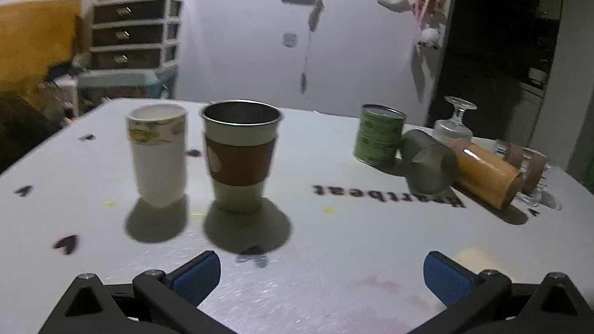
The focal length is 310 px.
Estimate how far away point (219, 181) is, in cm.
29.0
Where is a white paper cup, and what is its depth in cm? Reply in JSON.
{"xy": [156, 127], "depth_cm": 24.6}
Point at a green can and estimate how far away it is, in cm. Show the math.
Pixel: (381, 124)
Endpoints: (358, 131), (400, 140)
Size in the image = √((400 − 358)² + (140 − 131)²) = 43 px
Physical size ≈ 6.6 cm
Depth = focal length × physical size ÷ size in the image = 310 × 6.6 ÷ 43 = 47.6 cm
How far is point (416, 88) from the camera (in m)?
1.25
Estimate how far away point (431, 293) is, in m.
0.25
